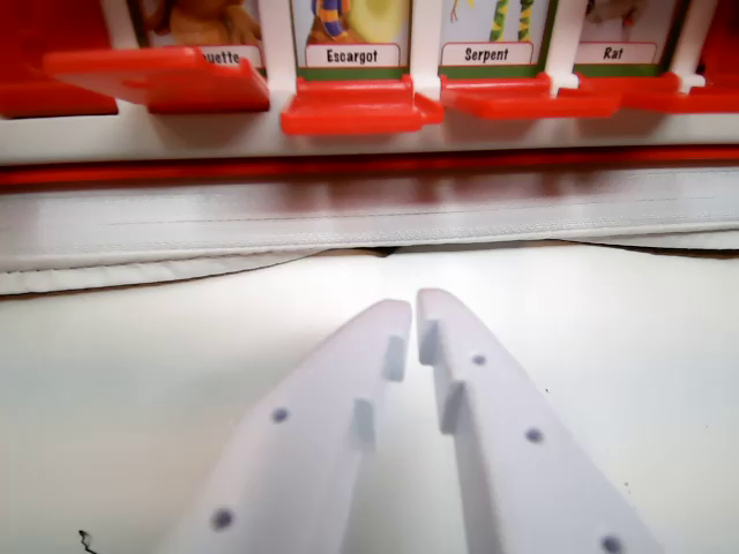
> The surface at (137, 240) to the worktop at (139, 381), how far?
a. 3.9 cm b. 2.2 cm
a
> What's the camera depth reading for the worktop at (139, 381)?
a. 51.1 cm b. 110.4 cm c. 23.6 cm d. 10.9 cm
d
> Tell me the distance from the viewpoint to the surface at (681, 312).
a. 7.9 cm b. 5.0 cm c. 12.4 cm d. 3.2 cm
c
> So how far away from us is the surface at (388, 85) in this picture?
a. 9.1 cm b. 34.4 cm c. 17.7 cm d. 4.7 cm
a
